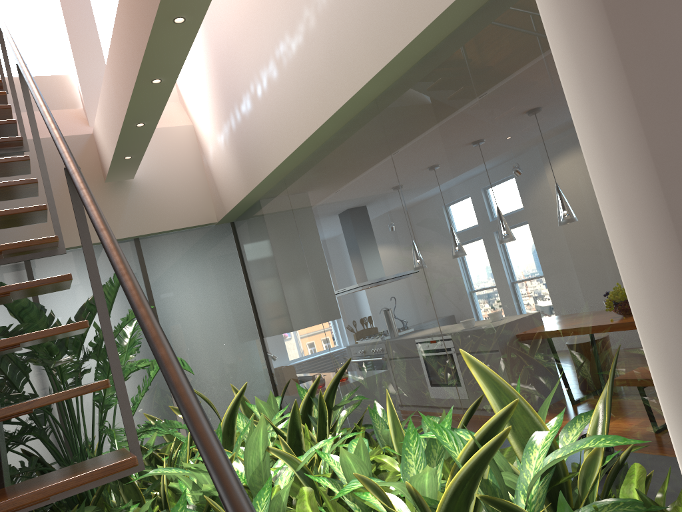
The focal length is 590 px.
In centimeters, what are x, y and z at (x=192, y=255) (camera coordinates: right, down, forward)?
(-117, -1, 466)

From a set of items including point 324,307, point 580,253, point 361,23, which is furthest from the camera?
point 324,307

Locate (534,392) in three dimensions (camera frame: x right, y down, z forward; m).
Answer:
(0.73, 0.52, 2.24)

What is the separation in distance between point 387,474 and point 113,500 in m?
1.47

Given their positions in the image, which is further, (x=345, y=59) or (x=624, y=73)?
(x=345, y=59)

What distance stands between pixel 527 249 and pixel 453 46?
2.69ft

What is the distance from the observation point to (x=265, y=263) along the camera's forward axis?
439 centimetres

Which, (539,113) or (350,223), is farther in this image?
(350,223)

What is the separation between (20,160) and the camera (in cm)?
252

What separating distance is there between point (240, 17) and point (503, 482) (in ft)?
10.1

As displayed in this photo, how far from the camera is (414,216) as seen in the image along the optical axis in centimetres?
268

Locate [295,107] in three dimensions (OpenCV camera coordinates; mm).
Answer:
(-244, -797, 3162)

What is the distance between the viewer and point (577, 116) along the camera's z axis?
2.48ft

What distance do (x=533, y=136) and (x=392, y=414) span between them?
1.21m

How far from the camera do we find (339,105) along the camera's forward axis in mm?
2771

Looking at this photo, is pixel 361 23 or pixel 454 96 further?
pixel 361 23

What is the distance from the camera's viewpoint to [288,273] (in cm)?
406

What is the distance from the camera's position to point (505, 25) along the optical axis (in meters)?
2.02

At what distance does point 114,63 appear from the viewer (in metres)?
3.26

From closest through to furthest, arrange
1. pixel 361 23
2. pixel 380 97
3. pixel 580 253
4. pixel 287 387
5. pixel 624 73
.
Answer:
pixel 624 73
pixel 580 253
pixel 361 23
pixel 380 97
pixel 287 387

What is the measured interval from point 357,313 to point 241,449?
3.44 feet

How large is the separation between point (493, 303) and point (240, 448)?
6.12ft

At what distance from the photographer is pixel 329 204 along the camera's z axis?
335cm
